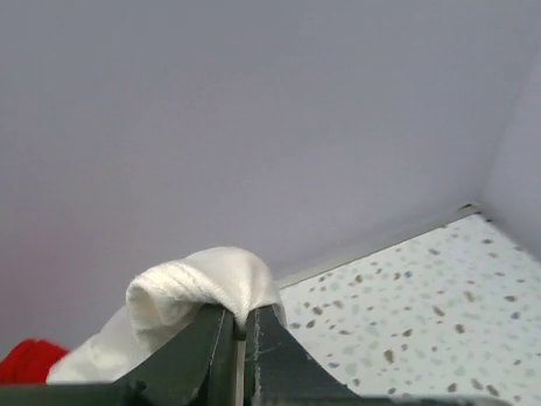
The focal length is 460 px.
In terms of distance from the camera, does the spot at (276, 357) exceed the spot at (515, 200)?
no
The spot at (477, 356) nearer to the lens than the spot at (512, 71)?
yes
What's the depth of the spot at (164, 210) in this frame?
62.6 cm
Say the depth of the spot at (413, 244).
91.1 cm
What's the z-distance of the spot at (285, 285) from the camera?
82.0 cm
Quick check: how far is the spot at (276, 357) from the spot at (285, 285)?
74.5 cm
